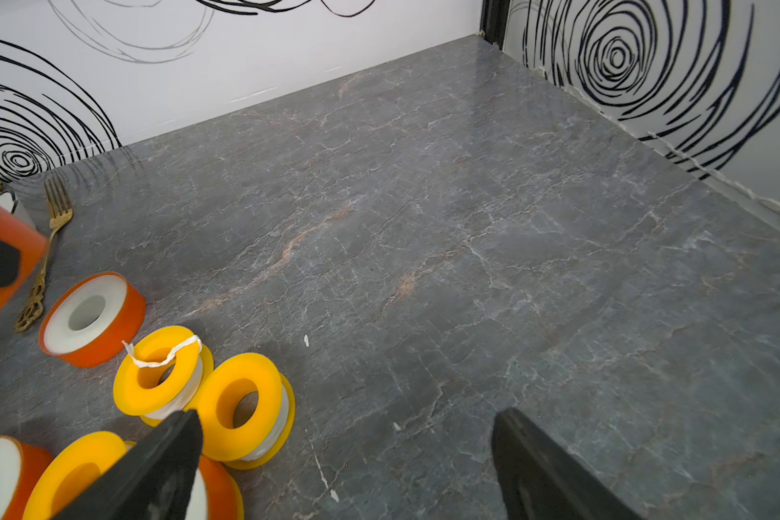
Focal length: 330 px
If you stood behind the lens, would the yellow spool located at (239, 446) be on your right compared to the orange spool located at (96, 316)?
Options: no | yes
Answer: yes
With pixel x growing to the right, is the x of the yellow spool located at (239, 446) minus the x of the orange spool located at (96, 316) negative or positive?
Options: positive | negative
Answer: positive
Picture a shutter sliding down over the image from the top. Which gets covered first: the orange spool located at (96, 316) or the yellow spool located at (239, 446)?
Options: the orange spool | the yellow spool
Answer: the orange spool
